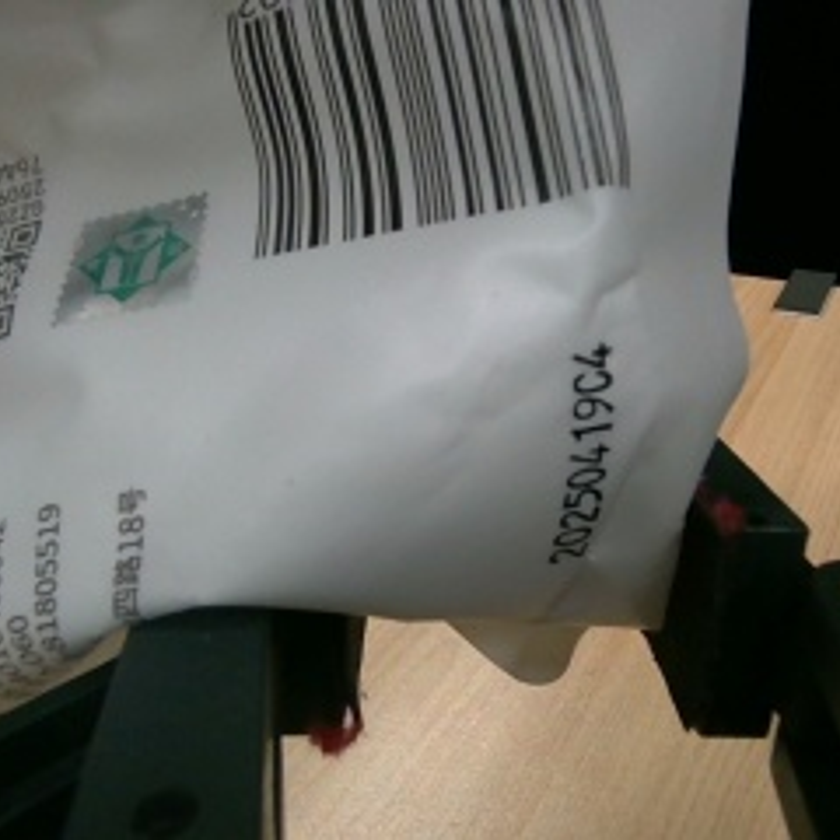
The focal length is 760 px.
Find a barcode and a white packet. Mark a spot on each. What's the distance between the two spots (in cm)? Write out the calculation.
Barcode: at (432, 106), depth ~ 6.4 cm
White packet: at (281, 341), depth ~ 6.6 cm
Gap across the image ~ 2.3 cm
Depth gap = 6.6 - 6.4 = 0.2 cm
Total distance = sqrt(gap across the image**2 + depth gap**2) = sqrt(2.3**2 + 0.2**2) = 2.3 cm
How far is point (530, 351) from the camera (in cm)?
6.0
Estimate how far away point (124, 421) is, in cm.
6.8
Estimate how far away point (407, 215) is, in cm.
6.5
